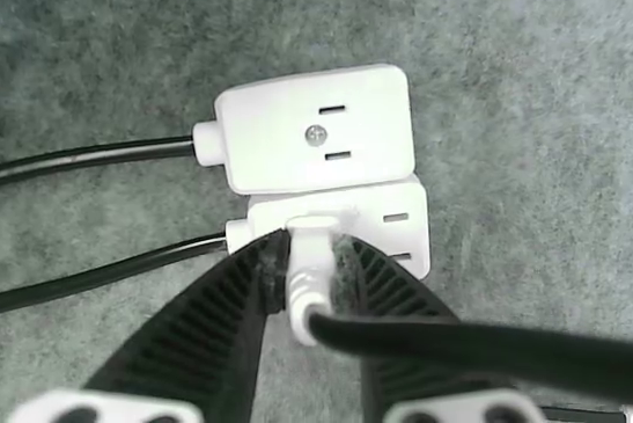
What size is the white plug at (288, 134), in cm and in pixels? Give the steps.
True size ≈ 6.4 cm
Opposite edges: (194, 146), (410, 119)
Apparent size = √((410 − 194)² + (146 − 119)²) = 218 px
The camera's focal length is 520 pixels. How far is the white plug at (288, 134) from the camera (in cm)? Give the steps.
Distance = focal length × true size ÷ apparent size = 520 × 6.4 ÷ 218 = 15.3 cm
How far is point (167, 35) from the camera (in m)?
0.158
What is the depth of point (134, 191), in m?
0.165
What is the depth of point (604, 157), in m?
0.187
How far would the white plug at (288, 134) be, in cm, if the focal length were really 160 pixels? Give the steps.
Distance = focal length × true size ÷ apparent size = 160 × 6.4 ÷ 218 = 4.7 cm
